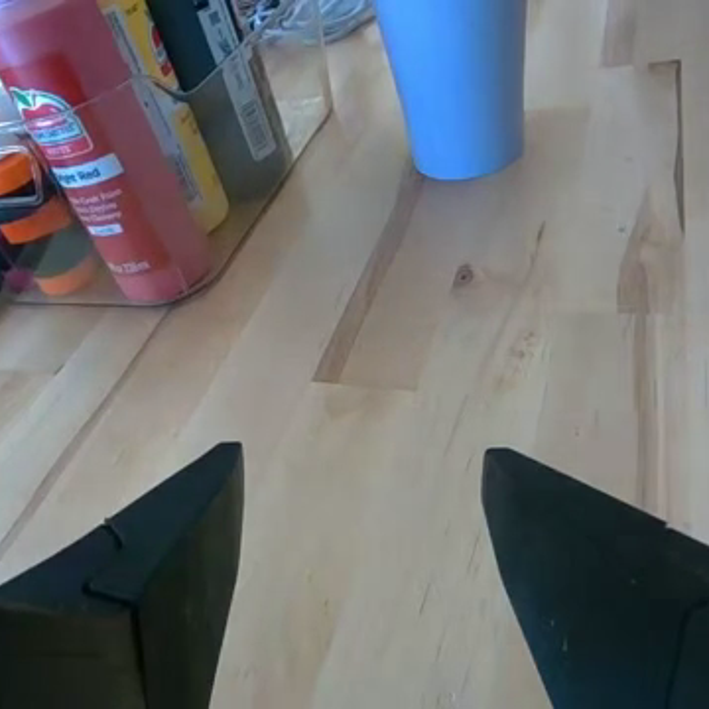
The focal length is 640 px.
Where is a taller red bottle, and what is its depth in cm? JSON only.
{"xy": [46, 38], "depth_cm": 23.1}
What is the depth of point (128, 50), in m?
0.272
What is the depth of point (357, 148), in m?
0.390
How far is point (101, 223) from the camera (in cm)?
28.0
